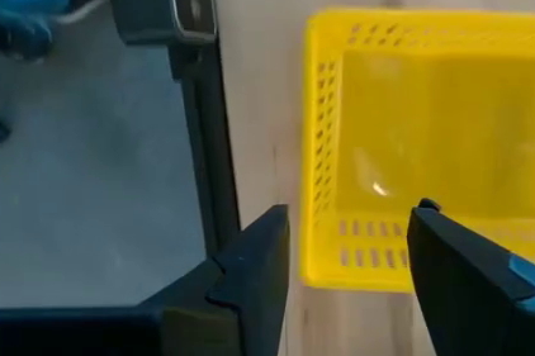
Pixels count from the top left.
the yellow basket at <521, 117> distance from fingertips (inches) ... 5.5
